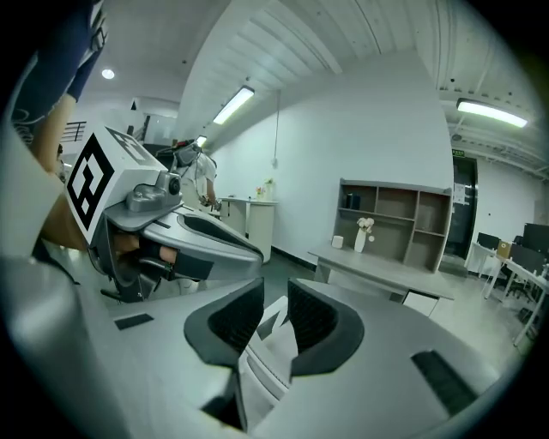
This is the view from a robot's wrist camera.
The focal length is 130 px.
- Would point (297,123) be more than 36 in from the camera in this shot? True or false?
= True
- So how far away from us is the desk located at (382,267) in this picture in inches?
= 26.7
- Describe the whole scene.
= This is a wide fisheye view of a white-walled indoor room with desks, a shelf unit and bright ceiling lights. A dark two-jawed gripper is at the bottom, and on the left is a hand-held device with a black and white marker cube on it. Someone is standing in the background, and there are more desks on the right.
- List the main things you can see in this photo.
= Gripper jaws, marker cube, desks, shelves, vase of flowers, ceiling lights, people
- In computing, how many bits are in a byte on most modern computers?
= Eight
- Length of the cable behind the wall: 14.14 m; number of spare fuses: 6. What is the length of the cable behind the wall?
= 14.14 m
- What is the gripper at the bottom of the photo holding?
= Nothing
